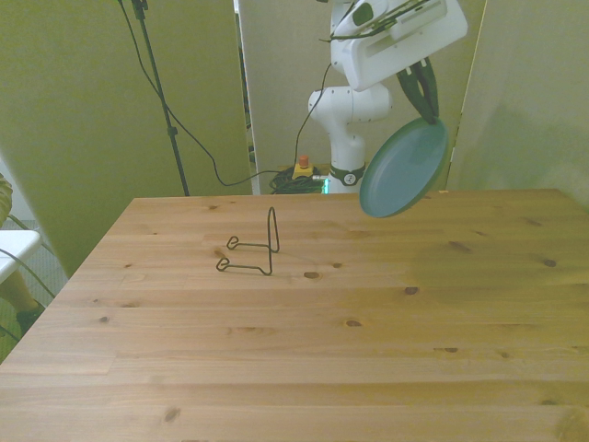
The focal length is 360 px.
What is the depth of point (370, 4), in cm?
50.4
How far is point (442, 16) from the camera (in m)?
0.543
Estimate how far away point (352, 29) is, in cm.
51.1
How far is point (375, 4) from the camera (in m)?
0.504
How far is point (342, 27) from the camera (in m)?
0.520
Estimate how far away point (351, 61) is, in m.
0.529
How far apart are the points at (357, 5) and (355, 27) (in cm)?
5.2
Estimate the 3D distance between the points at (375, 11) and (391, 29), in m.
0.042
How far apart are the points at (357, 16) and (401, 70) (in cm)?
10.7
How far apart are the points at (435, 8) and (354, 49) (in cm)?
14.1
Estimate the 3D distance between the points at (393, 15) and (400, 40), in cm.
3.8
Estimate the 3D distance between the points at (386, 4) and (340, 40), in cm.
7.8
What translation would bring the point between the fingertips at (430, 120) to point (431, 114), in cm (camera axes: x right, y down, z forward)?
-0.4, -0.5, -1.3
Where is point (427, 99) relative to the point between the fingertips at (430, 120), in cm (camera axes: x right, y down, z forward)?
-1.2, -2.7, -2.0
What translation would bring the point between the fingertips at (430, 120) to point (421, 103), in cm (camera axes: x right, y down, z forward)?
-2.1, -2.1, -2.0
